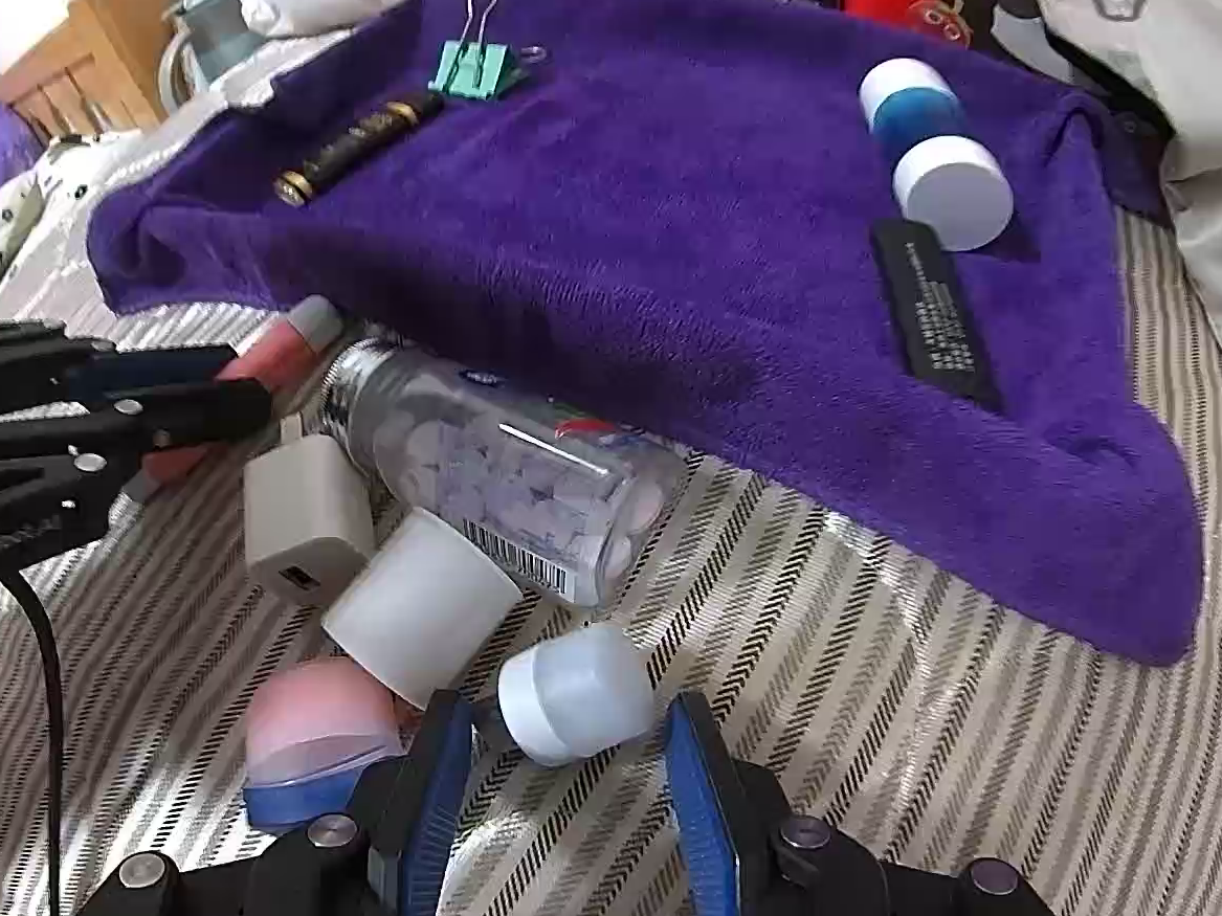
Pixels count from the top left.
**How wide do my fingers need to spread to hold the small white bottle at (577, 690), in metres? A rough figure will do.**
The small white bottle at (577, 690): about 0.03 metres.

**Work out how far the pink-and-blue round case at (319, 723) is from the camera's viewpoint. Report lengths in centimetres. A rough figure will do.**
It's roughly 12 centimetres from the lens.

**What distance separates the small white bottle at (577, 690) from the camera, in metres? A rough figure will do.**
Approximately 0.11 metres.

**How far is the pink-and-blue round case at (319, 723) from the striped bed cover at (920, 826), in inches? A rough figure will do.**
They're about 5 inches apart.

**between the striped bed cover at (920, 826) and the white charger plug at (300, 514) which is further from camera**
The white charger plug, by depth.

